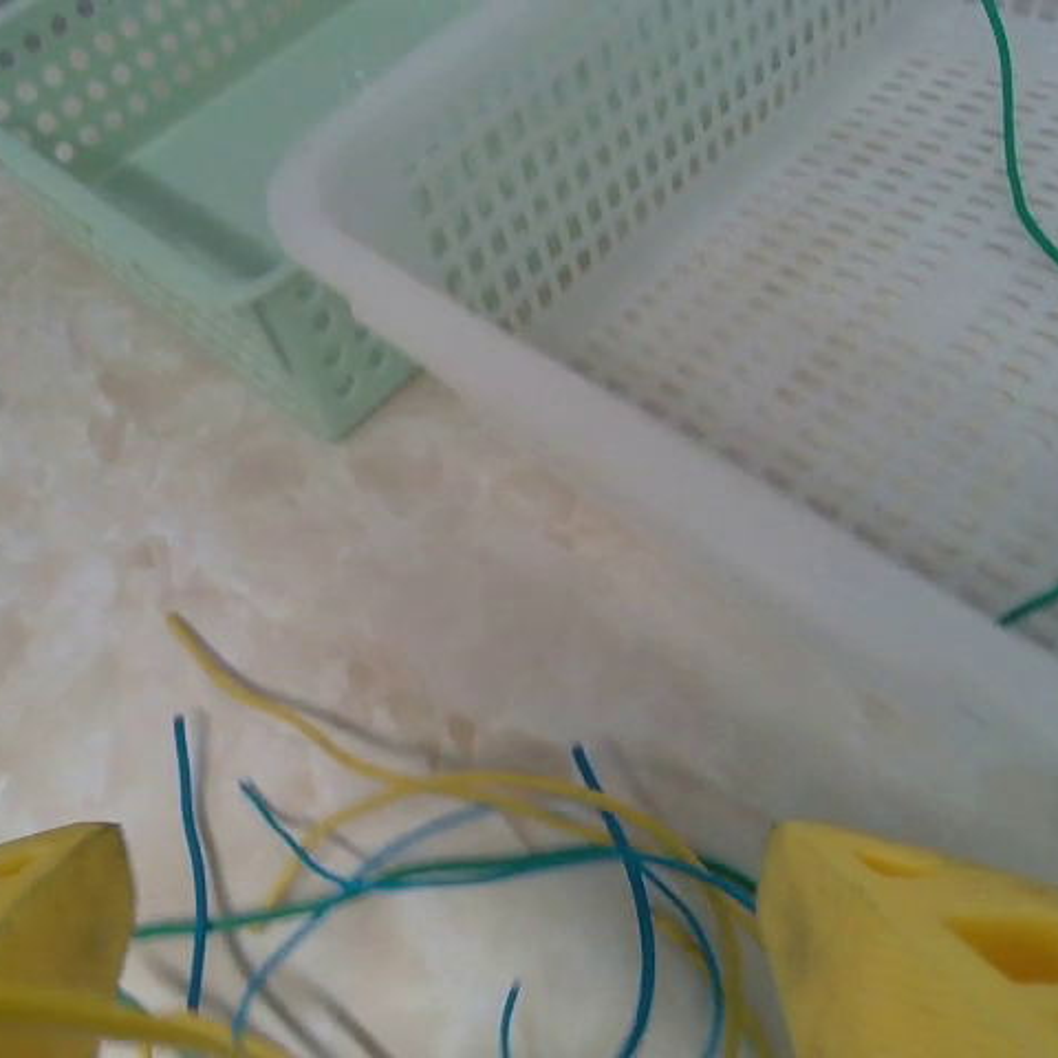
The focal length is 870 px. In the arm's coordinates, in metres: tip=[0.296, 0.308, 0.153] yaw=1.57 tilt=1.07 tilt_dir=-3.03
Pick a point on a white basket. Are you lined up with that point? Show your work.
White basket: at (704, 241)
Where the gripper would land if lowered vertically: (565, 1015)
Offset right in the image ≈ 0.076 m
Offset up in the image ≈ 0.251 m
Image right, in the arm's axes = (cos(yaw), sin(yaw)) = (cos(1.57), sin(1.57)) = (0.001, 1.000)
Image up, in the arm's axes = (-sin(yaw), cos(yaw)) = (-1.000, 0.001)
Move = offset right · image right + offset up · image up = 0.076 · (0.001, 1.000) + 0.251 · (-1.000, 0.001) = (-0.251, 0.076) m
New position = tip + move = (0.296, 0.308) + (-0.251, 0.076) = (0.045, 0.384) m
Length of the move = √((-0.251)² + 0.076²) = 0.262 m
Lined up (within 0.02 m)? 0.262 ≥ 0.02, so no
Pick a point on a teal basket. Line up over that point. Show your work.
Teal basket: at (142, 120)
Where the gripper would land if lowered vertically: (565, 1015)
Offset right in the image ≈ -0.174 m
Offset up in the image ≈ 0.400 m
Image right, in the arm's axes = (cos(yaw), sin(yaw)) = (cos(1.57), sin(1.57)) = (0.001, 1.000)
Image up, in the arm's axes = (-sin(yaw), cos(yaw)) = (-1.000, 0.001)
Move = offset right · image right + offset up · image up = -0.174 · (0.001, 1.000) + 0.400 · (-1.000, 0.001) = (-0.400, -0.174) m
New position = tip + move = (0.296, 0.308) + (-0.400, -0.174) = (-0.104, 0.134) m
Length of the move = √((-0.400)² + (-0.174)²) = 0.436 m
Already lined up (within 0.02 m)? 0.436 ≥ 0.02, so no
